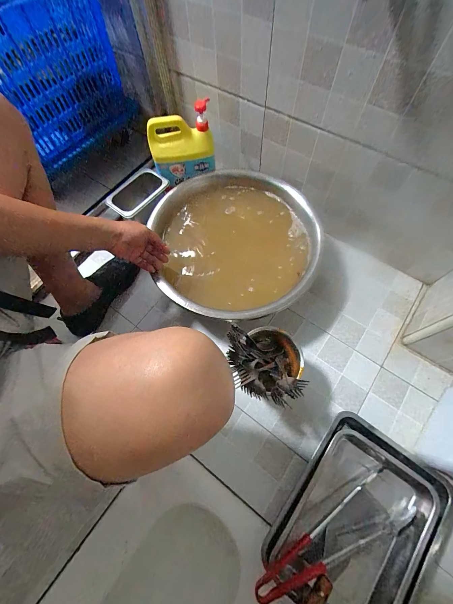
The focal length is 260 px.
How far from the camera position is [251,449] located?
62.0 cm

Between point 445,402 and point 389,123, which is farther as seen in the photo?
point 445,402

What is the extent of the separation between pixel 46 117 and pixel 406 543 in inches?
49.40

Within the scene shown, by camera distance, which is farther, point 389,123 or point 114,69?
point 114,69

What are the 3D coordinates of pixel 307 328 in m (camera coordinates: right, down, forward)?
(0.225, 0.075, 0.714)

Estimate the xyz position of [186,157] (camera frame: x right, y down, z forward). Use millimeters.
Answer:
(-111, -397, 703)

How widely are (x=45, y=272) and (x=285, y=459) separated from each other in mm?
710

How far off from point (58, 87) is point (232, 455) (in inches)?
40.08

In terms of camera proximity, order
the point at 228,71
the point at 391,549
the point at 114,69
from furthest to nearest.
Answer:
the point at 114,69
the point at 228,71
the point at 391,549

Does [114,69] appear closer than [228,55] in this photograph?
No

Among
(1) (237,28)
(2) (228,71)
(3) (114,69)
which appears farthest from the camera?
(3) (114,69)

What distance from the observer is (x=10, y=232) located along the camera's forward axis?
0.429m

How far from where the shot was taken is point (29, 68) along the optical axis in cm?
59.5

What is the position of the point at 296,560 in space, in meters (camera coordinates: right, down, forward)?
(0.131, 0.488, 0.483)

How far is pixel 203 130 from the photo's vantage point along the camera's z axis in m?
0.681

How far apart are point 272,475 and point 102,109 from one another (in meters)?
1.093

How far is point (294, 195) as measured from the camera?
2.362 ft

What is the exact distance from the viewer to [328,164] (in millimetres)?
654

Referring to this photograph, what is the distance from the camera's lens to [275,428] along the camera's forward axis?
626mm

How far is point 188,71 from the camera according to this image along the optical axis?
2.209 ft

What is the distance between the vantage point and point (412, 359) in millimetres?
660

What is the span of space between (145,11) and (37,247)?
2.048ft

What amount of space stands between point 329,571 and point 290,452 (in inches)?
7.77
